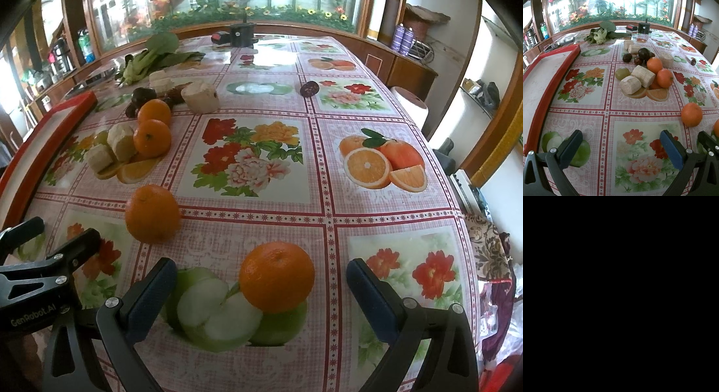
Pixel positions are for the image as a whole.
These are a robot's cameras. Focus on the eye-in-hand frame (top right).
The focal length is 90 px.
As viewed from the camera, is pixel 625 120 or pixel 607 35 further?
pixel 607 35

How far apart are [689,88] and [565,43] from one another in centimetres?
50.2

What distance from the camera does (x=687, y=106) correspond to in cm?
10.6

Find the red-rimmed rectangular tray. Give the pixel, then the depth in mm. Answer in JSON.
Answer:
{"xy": [547, 90], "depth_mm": 118}

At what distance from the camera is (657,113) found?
12.7 cm

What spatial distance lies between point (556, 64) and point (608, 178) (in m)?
0.289

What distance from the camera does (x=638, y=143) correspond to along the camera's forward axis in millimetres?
102

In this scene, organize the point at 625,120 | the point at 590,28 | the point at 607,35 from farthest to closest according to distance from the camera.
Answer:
the point at 590,28 > the point at 607,35 > the point at 625,120

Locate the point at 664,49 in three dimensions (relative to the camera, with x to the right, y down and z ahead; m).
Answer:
(0.151, -0.174, 0.266)

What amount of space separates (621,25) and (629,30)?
0.737m

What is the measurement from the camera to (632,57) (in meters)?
0.213

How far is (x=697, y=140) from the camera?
9.7 centimetres

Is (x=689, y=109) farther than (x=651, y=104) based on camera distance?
No

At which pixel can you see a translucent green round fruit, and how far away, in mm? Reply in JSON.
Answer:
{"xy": [622, 73], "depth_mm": 151}

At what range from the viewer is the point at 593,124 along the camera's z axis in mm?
117

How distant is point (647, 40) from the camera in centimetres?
30.7

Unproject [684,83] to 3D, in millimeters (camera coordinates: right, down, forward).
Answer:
(137, -34, 167)

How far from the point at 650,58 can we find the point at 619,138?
149 millimetres

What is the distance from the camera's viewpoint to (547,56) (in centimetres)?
23.6
